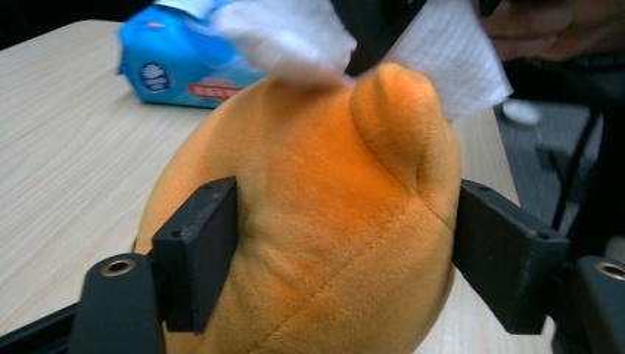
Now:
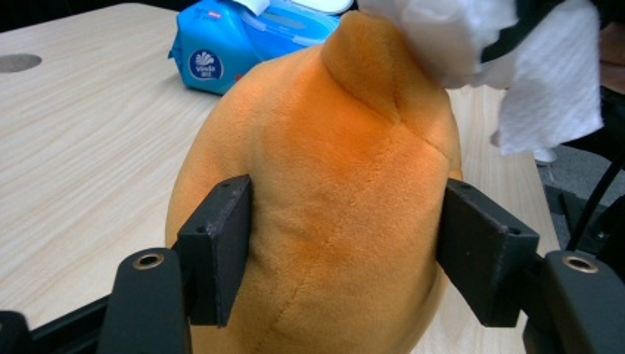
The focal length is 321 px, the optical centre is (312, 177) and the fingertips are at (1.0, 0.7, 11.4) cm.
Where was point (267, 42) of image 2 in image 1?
[215, 46]
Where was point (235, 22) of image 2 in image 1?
[178, 30]
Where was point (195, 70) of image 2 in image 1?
[146, 83]
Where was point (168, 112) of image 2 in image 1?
[125, 130]
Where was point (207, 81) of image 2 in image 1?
[160, 93]
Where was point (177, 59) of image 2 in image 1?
[128, 75]
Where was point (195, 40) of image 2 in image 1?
[140, 53]
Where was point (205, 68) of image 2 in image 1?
[156, 80]
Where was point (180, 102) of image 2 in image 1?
[137, 118]
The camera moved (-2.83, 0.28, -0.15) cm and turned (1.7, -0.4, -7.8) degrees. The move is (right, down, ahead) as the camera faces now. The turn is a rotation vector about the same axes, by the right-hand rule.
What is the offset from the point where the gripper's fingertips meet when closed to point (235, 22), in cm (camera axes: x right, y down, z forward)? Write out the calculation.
Same point in image 1: (178, 30)
Lens distortion: small
Without the rotation = (178, 30) rotated by (-1.7, 0.4, 7.8) degrees = (203, 25)
Parallax in x = 203 - 235 = -32 px
Pixels from centre = 203 - 312 = -109 px
Depth = (focal length * move right - pixels from centre * move ahead) / parallax = (321 * (-2.83) - (-109) * (-0.15)) / (-32) = (-908.43 - 16.35) / (-32) = -924.78 / (-32) = 28.9 cm
Right of the camera = (x - centre x) * depth / focal length = (235 - 312) * 28.9 / 321 = -6.9 cm
Down from the camera = (y - centre y) * depth / focal length = (22 - 177) * 28.9 / 321 = -14.0 cm
From the fingertips = (right, down, depth) - fingertips = (-6.9, -14.0, 28.9) - (1.0, 0.7, 11.4) = (-7.9, -14.7, 17.5) cm
Would closing now pinch that exact spot? no
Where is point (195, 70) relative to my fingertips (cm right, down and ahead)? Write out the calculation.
Same point in image 1: (146, 83)
Lens distortion: small
Without the rotation = (146, 83) rotated by (-1.7, 0.4, 7.8) degrees = (164, 72)
Parallax in x = 164 - 195 = -31 px
Pixels from centre = 164 - 312 = -148 px
Depth = (focal length * move right - pixels from centre * move ahead) / parallax = (321 * (-2.83) - (-148) * (-0.15)) / (-31) = (-908.43 - 22.2) / (-31) = -930.63 / (-31) = 30.0 cm
Right of the camera = (x - centre x) * depth / focal length = (195 - 312) * 30.0 / 321 = -10.9 cm
Down from the camera = (y - centre y) * depth / focal length = (70 - 177) * 30.0 / 321 = -10.0 cm
From the fingertips = (right, down, depth) - fingertips = (-10.9, -10.0, 30.0) - (1.0, 0.7, 11.4) = (-11.9, -10.7, 18.6) cm
Would closing now pinch that exact spot? no
